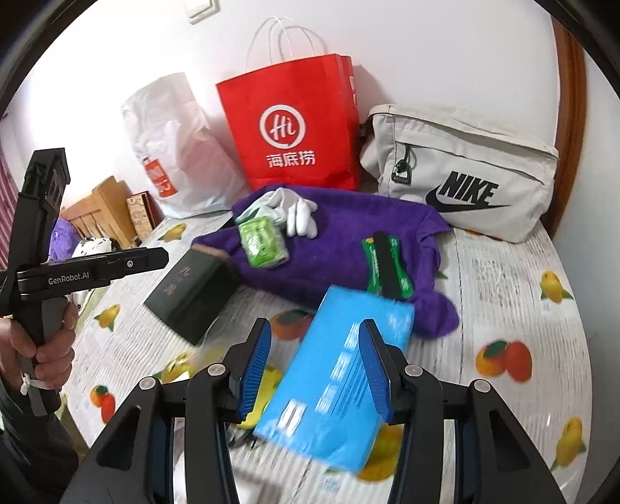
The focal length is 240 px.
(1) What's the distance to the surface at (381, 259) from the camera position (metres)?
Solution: Close to 0.308 m.
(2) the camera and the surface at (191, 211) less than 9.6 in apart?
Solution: no
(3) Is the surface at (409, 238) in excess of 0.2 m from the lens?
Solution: yes
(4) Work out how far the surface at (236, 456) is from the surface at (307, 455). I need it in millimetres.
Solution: Estimated: 100 mm.
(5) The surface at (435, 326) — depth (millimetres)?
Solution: It's about 226 mm away.
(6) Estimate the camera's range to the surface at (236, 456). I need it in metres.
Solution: That's 0.171 m.
